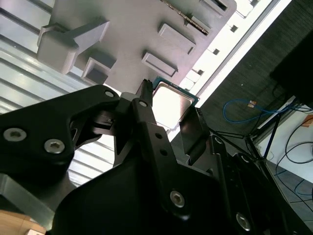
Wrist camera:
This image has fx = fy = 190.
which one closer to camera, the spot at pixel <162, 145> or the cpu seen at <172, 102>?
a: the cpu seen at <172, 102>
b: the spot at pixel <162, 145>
b

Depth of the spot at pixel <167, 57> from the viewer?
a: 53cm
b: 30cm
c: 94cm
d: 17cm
b

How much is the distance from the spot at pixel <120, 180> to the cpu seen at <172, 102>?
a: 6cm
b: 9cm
b

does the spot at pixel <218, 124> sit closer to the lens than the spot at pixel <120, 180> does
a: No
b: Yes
a

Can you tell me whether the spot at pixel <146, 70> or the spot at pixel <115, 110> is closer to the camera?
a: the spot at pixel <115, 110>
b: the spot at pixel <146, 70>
a

